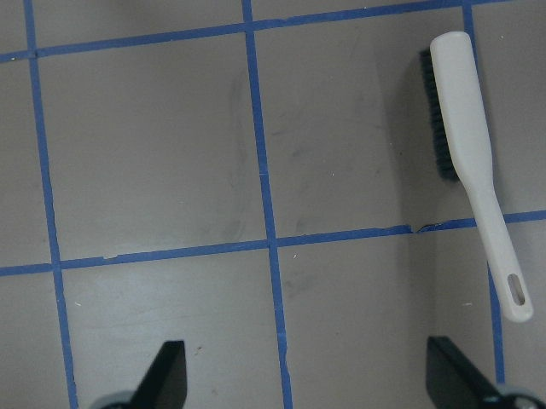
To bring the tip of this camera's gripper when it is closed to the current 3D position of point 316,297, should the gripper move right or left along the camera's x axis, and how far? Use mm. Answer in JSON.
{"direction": "right", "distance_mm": 32}

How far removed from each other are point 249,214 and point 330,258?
0.336 feet

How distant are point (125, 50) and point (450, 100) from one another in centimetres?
34.6

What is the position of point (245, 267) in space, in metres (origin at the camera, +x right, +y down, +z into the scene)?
(-0.037, 0.073, 0.440)

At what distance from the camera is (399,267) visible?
436 millimetres

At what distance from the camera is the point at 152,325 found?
0.44m

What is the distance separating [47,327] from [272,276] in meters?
0.26

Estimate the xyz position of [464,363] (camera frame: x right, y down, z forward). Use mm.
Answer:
(59, 51, 123)

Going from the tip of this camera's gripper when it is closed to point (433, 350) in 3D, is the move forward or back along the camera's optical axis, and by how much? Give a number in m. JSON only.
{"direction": "back", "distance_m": 0.021}

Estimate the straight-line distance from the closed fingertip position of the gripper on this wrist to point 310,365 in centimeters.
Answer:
30.9

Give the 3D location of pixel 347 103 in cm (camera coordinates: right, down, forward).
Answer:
(7.6, -10.8, 43.1)

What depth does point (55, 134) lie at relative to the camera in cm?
43.9

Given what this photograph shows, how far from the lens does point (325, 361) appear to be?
1.449ft

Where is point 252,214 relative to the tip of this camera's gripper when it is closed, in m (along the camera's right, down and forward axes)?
(-0.039, -0.046, 0.278)

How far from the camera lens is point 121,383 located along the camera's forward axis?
44.8cm

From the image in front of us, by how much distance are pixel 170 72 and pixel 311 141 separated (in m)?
0.17

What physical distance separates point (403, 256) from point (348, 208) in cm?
8.2

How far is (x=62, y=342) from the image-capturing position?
44.7 centimetres

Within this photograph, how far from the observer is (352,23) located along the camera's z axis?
42.8cm

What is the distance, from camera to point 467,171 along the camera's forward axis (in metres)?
0.38

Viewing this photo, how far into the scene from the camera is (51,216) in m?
0.44

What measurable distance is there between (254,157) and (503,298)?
278 mm
